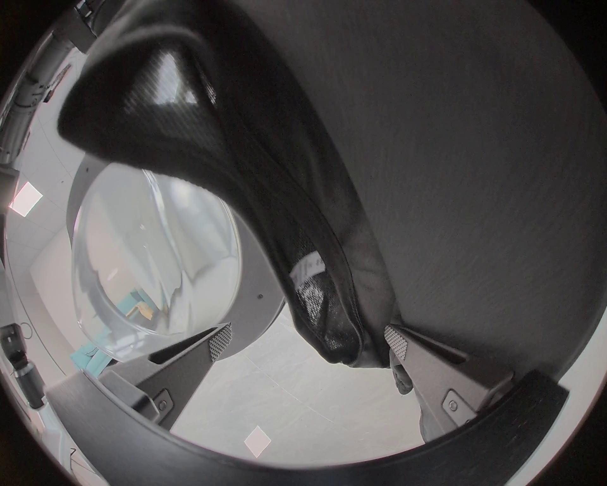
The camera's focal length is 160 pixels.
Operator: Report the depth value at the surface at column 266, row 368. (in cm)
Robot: 43.3
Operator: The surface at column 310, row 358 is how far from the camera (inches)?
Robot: 15.7
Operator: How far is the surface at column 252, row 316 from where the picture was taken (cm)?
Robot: 24.0
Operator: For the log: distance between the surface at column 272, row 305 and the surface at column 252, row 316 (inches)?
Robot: 1.5
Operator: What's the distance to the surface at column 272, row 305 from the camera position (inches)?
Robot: 9.6
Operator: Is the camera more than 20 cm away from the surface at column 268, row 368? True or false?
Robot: True
